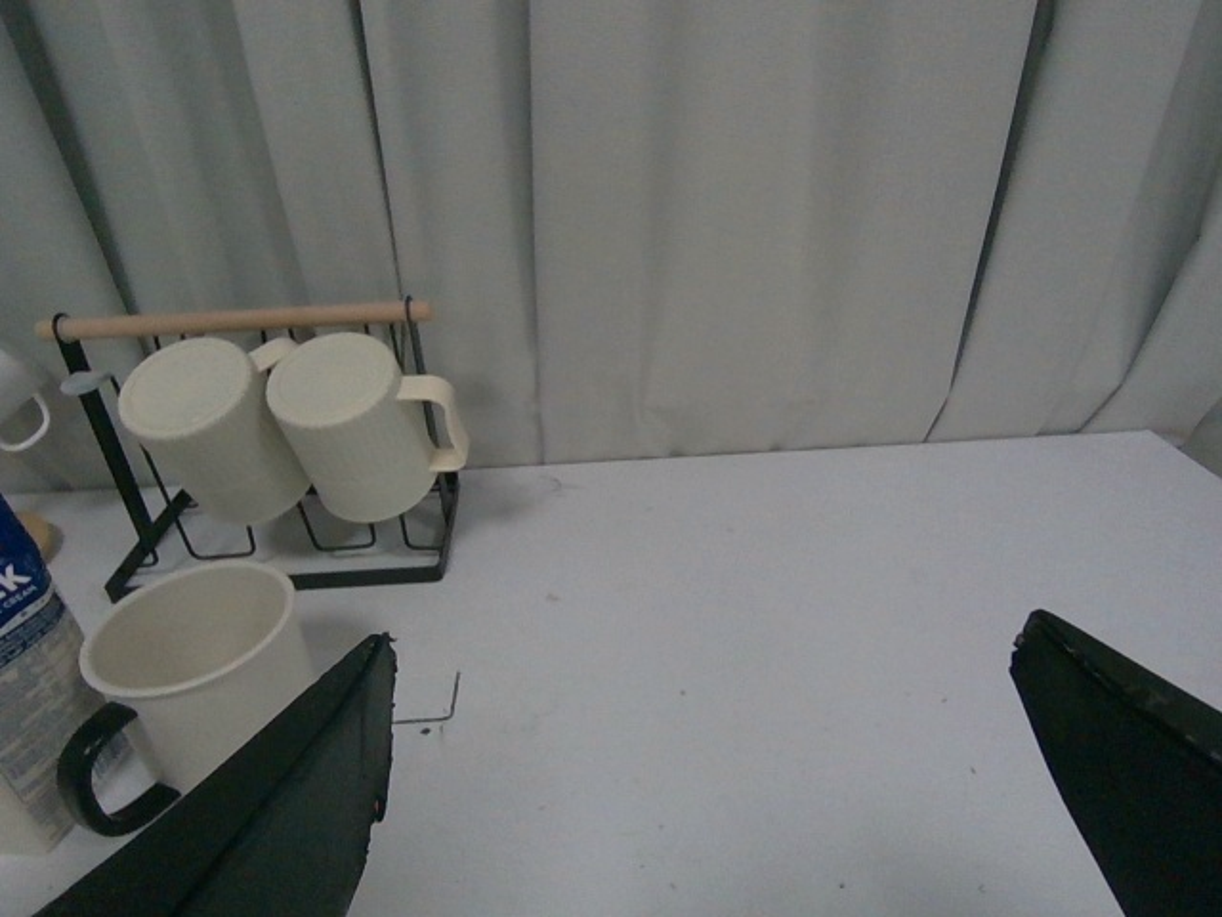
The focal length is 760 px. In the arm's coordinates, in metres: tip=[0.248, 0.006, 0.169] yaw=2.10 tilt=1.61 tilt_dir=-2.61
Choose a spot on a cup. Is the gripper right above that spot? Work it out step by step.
Cup: at (188, 661)
Going straight down, the gripper lands: below the image
Offset right in the image ≈ -0.240 m
Offset up in the image ≈ 0.229 m
Image right, in the arm's axes = (cos(yaw), sin(yaw)) = (cos(2.10), sin(2.10)) = (-0.505, 0.863)
Image up, in the arm's axes = (-sin(yaw), cos(yaw)) = (-0.863, -0.505)
Move = offset right · image right + offset up · image up = -0.240 · (-0.505, 0.863) + 0.229 · (-0.863, -0.505) = (-0.076, -0.323) m
Goal = tip + move = (0.248, 0.006) + (-0.076, -0.323) = (0.172, -0.317) m
Length of the move = √((-0.076)² + (-0.323)²) = 0.332 m
Lined up (within 0.02 m)? 0.332 ≥ 0.02, so no
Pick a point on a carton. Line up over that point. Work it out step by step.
Carton: at (29, 690)
Going straight down, the gripper lands: below the image
Offset right in the image ≈ -0.264 m
Offset up in the image ≈ 0.163 m
Image right, in the arm's axes = (cos(yaw), sin(yaw)) = (cos(2.10), sin(2.10)) = (-0.505, 0.863)
Image up, in the arm's axes = (-sin(yaw), cos(yaw)) = (-0.863, -0.505)
Move = offset right · image right + offset up · image up = -0.264 · (-0.505, 0.863) + 0.163 · (-0.863, -0.505) = (-0.007, -0.310) m
Goal = tip + move = (0.248, 0.006) + (-0.007, -0.310) = (0.241, -0.304) m
Length of the move = √((-0.007)² + (-0.310)²) = 0.310 m
Lined up already (within 0.02 m)? 0.310 ≥ 0.02, so no
